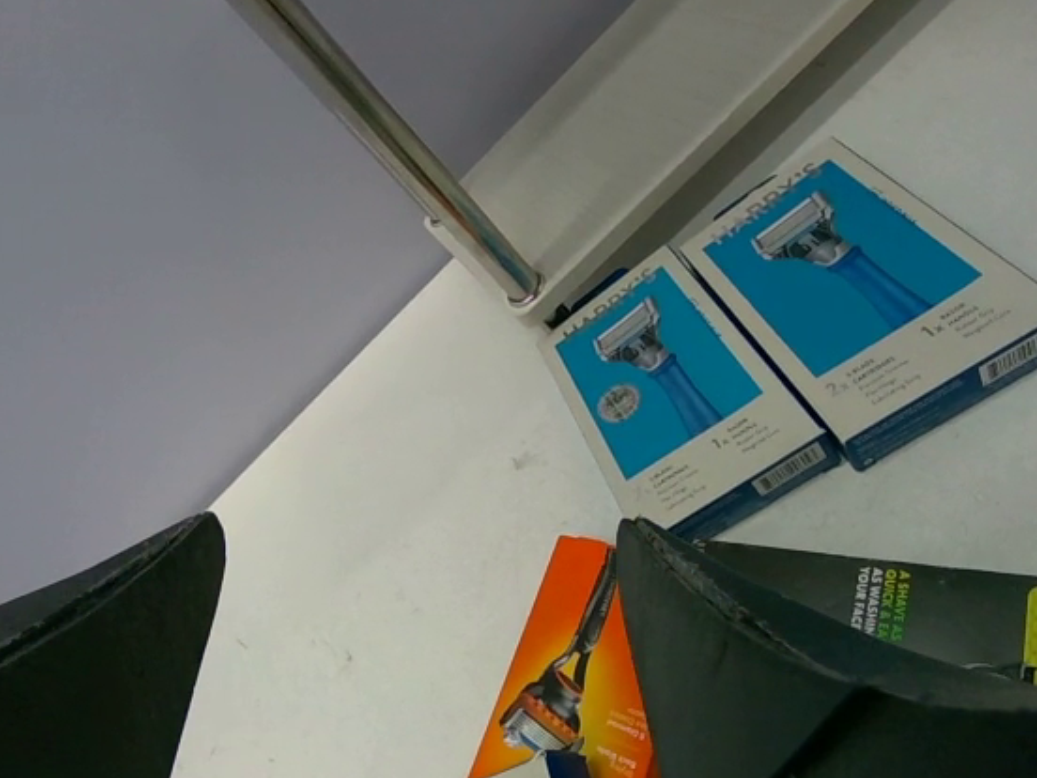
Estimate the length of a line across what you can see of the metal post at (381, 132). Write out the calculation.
True size ≈ 2.5 cm
Endpoints: (366, 147), (399, 116)
Apparent size = sqrt((399 - 366)^2 + (147 - 116)^2) = 45 px
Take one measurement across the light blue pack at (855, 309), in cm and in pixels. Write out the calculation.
True size ≈ 11.3 cm
Endpoints: (781, 371), (957, 227)
Apparent size = sqrt((957 - 781)^2 + (371 - 227)^2) = 227 px
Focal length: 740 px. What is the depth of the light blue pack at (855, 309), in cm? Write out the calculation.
Distance = focal length * true size / apparent size = 740 * 11.3 / 227 = 36.8 cm
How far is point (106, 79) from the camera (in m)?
0.532
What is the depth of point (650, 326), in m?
0.475
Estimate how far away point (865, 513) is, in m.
0.374
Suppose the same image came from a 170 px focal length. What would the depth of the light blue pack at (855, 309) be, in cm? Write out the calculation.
Distance = focal length * true size / apparent size = 170 * 11.3 / 227 = 8.5 cm
